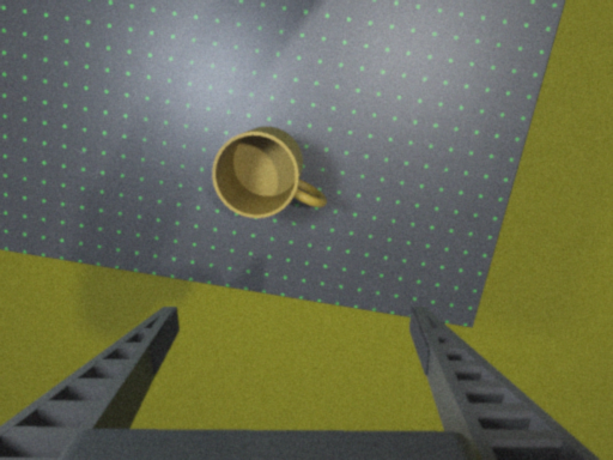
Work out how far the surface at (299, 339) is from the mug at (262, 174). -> Approximately 102 centimeters
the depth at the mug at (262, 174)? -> Approximately 55 centimeters
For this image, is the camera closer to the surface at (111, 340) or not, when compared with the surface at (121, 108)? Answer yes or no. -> No
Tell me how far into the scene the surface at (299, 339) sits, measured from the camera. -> Approximately 149 centimeters
